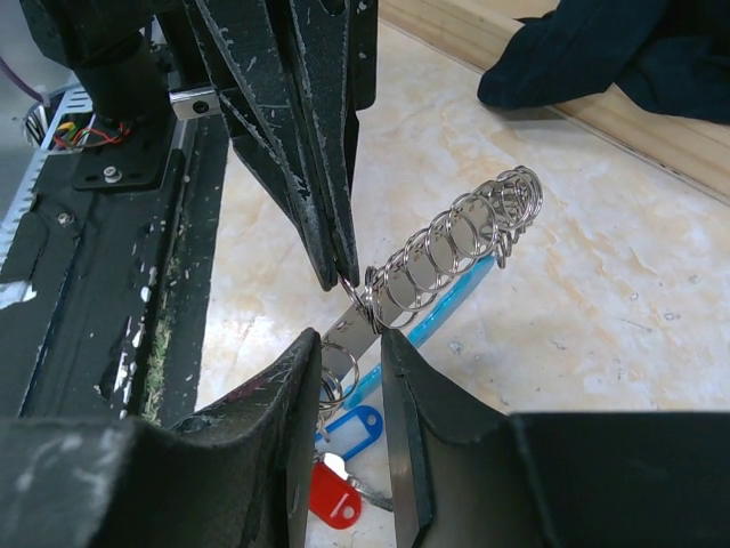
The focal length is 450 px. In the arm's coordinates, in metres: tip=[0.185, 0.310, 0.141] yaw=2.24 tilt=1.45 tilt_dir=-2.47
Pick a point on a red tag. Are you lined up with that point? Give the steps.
Red tag: pixel (335, 502)
Going straight down, the gripper lands at: (354, 357)
Offset right in the picture ≈ -0.011 m
Offset up in the picture ≈ -0.037 m
Picture right, in the arm's axes = (cos(yaw), sin(yaw)) = (cos(2.24), sin(2.24)) = (-0.620, 0.784)
Picture up, in the arm's axes = (-sin(yaw), cos(yaw)) = (-0.784, -0.620)
Move = offset right × picture right + offset up × picture up = -0.011 × (-0.620, 0.784) + (-0.037) × (-0.784, -0.620) = (0.036, 0.014) m
Target = tip + move = (0.185, 0.310) + (0.036, 0.014) = (0.221, 0.324) m
Distance to move = √(0.036² + 0.014²) = 0.039 m
Lined up (within 0.02 m)? 0.039 ≥ 0.02, so no
